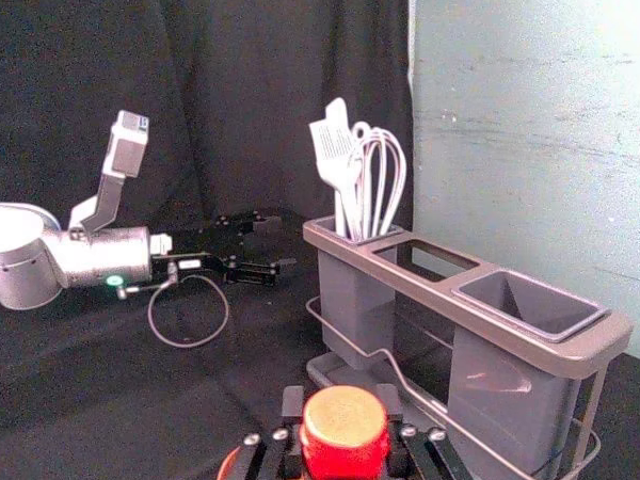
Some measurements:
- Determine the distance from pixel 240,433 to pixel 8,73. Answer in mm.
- 687 mm
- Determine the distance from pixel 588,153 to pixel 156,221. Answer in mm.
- 803 mm
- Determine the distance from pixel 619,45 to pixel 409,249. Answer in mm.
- 558 mm
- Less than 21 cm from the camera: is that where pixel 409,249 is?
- no
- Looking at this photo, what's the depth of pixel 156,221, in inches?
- 33.9 in
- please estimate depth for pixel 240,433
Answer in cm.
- 35.9 cm
